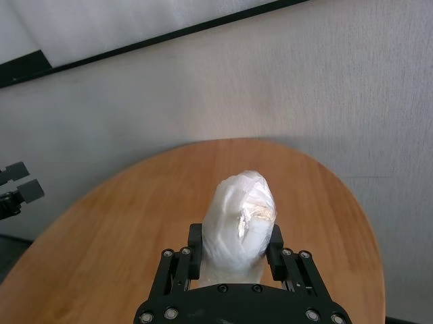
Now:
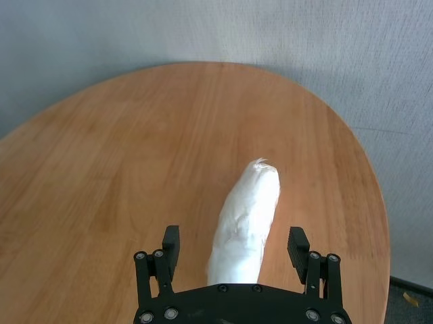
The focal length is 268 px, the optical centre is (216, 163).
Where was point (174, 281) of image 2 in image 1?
hidden
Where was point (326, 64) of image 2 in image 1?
[313, 131]
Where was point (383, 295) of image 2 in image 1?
[381, 298]
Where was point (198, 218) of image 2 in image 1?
hidden
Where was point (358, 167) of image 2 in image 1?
[348, 205]
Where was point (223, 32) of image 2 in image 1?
[230, 117]
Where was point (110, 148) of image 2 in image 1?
[150, 214]
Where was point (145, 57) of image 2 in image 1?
[168, 140]
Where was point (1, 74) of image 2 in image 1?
[44, 167]
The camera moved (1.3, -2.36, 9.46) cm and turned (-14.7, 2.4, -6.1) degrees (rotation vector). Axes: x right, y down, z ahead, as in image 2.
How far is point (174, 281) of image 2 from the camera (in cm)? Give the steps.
Same point in image 1: hidden, so can't triangulate
Estimated depth ≈ 24.6 cm
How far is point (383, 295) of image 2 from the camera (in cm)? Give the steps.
Same point in image 1: (381, 298)
Lens distortion: small
With the camera's turn undone = (381, 298) rotated by (14.7, -2.4, 6.1) degrees = (342, 232)
Shift in y = 232 - 295 = -63 px
Pixels from centre = 232 - 163 = 69 px
Depth = (focal length · move down - pixels from centre · move ahead) / shift = (268 · (-2.36) - 69 · 9.46) / (-63) = (-632.48 - 652.74) / (-63) = -1285.22 / (-63) = 20.4 cm
